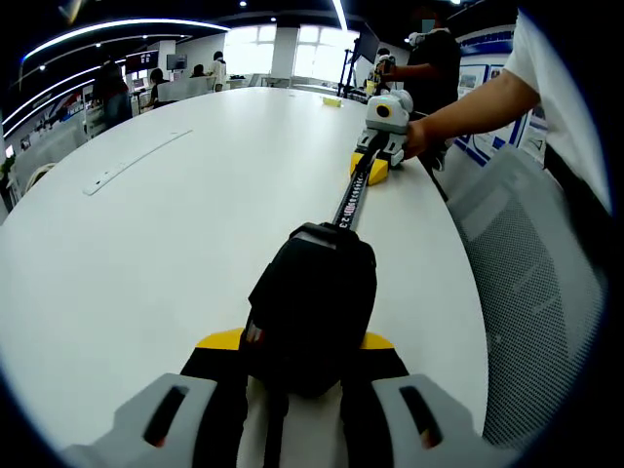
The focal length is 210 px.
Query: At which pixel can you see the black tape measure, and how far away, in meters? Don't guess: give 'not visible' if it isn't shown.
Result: (312, 297), 0.068 m
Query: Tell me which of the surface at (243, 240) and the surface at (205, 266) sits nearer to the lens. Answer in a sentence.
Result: Comparing the surface at (243, 240) and the surface at (205, 266), the smaller distance from the camera belongs to the surface at (205, 266).
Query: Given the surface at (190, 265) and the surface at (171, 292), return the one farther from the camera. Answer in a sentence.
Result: Seen from the camera, of the surface at (190, 265) and the surface at (171, 292) the further one is the surface at (190, 265).
